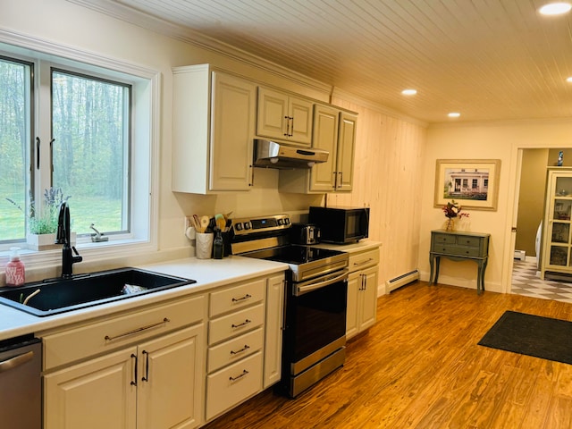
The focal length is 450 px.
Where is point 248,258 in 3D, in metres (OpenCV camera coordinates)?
(-0.26, 0.31, 3.15)

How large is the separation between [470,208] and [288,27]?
4551 mm

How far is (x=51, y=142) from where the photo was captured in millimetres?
2463

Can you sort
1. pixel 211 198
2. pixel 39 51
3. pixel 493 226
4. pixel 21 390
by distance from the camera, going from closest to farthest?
pixel 21 390 → pixel 39 51 → pixel 211 198 → pixel 493 226

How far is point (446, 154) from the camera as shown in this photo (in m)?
6.54

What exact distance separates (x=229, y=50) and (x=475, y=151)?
437 centimetres

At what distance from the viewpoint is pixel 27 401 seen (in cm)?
164

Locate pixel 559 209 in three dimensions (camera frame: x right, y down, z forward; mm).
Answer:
(4210, -76, 6980)

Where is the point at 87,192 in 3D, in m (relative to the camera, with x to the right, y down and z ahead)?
(-1.18, -0.13, 2.69)

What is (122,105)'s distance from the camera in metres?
2.84

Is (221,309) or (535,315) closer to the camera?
(221,309)

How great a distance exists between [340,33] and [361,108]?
217cm

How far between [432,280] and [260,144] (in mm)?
4305

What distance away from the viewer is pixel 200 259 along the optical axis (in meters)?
3.04

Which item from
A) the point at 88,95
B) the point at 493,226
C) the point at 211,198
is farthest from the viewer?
the point at 493,226

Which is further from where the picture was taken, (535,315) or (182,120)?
(535,315)

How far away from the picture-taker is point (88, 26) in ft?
7.90

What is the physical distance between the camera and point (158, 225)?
114 inches

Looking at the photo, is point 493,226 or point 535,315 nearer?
point 535,315

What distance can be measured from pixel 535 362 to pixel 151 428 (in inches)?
125

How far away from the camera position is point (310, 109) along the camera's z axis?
3604 mm

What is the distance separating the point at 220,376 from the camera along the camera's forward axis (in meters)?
2.56

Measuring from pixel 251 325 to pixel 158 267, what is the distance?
664 millimetres
